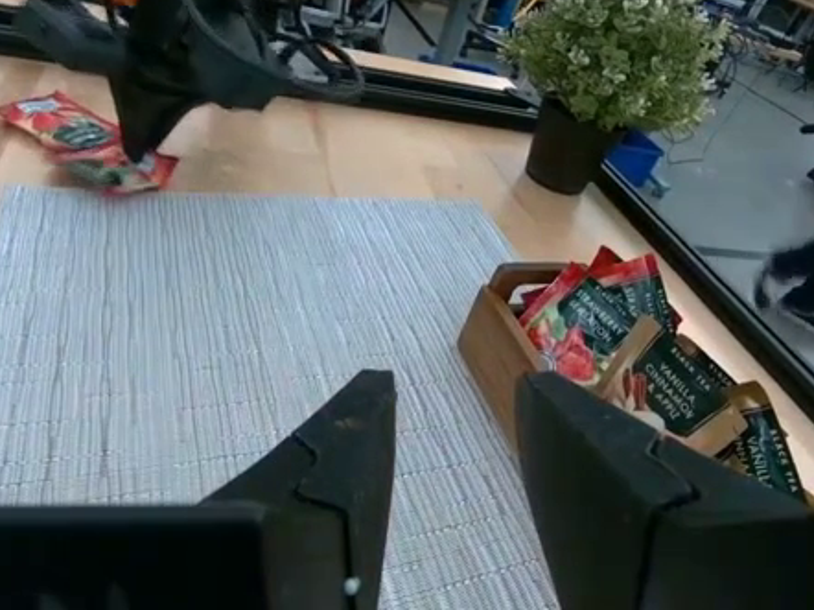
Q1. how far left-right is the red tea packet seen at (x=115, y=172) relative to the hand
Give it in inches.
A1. Around 8.4 in left.

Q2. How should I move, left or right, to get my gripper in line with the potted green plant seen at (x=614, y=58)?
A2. Right.

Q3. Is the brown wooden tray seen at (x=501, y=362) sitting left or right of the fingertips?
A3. Right, that's it.

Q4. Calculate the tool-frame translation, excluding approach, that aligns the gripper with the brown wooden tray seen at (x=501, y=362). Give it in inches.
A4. Shift 1.8 in right and 4.1 in down.

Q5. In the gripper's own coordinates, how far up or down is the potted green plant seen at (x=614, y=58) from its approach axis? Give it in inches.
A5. Go 2.1 in up.

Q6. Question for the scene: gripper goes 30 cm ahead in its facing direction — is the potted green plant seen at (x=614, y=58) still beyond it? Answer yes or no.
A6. yes

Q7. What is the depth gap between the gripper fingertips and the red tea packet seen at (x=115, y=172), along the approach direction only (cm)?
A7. Estimated 32.3 cm.

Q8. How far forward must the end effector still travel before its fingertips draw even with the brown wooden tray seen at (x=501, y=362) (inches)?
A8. Approx. 7.9 in.

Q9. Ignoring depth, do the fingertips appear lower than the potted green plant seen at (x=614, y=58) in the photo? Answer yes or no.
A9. Yes.

